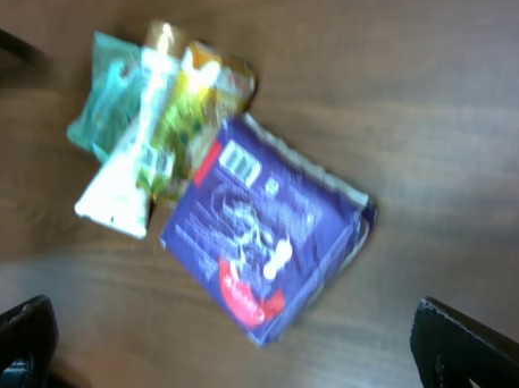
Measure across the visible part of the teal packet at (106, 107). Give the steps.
Real size ≈ 12.2 cm
Opposite edges: (93, 153), (125, 42)
Apparent size = sqrt((125 - 93)^2 + (153 - 42)^2) = 116 px
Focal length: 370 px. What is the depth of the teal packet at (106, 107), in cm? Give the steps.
Distance = focal length * real size / apparent size = 370 * 12.2 / 116 = 38.9 cm
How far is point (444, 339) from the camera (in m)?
0.08
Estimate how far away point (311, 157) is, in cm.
30.1
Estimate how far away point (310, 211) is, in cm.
24.5
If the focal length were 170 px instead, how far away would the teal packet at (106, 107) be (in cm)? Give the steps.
Distance = focal length * real size / apparent size = 170 * 12.2 / 116 = 17.9 cm
